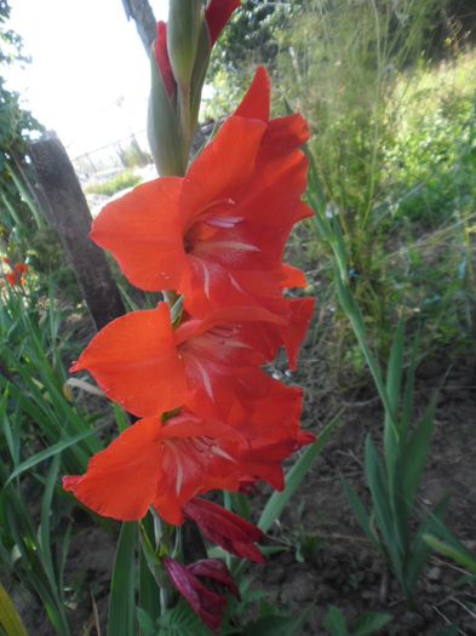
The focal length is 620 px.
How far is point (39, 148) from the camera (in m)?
0.406
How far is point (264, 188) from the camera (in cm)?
27.4
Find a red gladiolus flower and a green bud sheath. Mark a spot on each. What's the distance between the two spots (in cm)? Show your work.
Red gladiolus flower: pixel (217, 215), depth ~ 27.4 cm
Green bud sheath: pixel (165, 129), depth ~ 26.9 cm
Difference in the image plane ~ 4.3 cm
Depth difference = 27.4 - 26.9 = 0.5 cm
Total distance = sqrt(difference in the image plane**2 + depth difference**2) = sqrt(4.3**2 + 0.5**2) = 4.3 cm
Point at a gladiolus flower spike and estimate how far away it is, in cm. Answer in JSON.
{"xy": [208, 334], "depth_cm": 27.7}
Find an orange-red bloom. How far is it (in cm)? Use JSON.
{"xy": [191, 460], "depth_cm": 28.8}
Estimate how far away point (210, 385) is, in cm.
26.6
